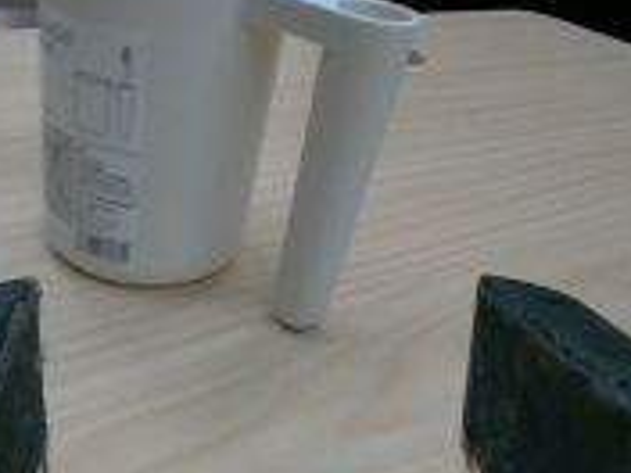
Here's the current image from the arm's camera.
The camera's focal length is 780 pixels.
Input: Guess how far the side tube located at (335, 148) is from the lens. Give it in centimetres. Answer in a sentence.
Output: The camera sees the side tube located at (335, 148) at a depth of 20.8 cm.
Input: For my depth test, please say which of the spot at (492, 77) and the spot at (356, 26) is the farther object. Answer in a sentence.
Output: From the camera's viewpoint, the farther of the spot at (492, 77) and the spot at (356, 26) is the spot at (492, 77).
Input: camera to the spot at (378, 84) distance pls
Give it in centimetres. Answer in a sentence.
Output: The spot at (378, 84) lies at roughly 19.9 cm from the camera.
